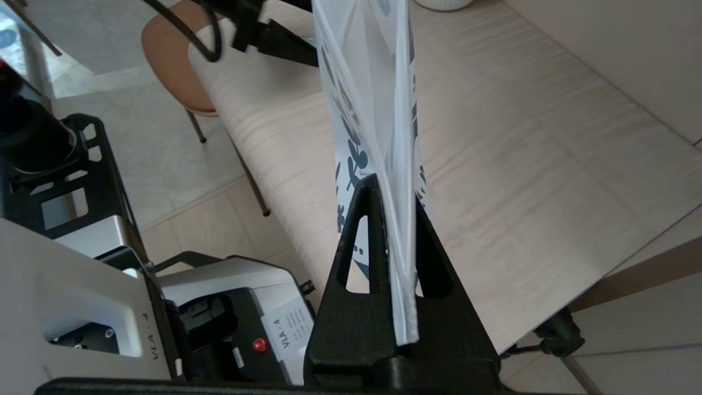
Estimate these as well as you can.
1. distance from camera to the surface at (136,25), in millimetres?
1735
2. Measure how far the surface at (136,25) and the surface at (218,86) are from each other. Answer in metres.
1.781
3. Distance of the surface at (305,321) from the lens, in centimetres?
77.6
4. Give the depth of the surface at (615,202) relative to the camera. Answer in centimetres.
30.1
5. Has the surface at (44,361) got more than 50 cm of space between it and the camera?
No
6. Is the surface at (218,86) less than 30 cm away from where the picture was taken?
No
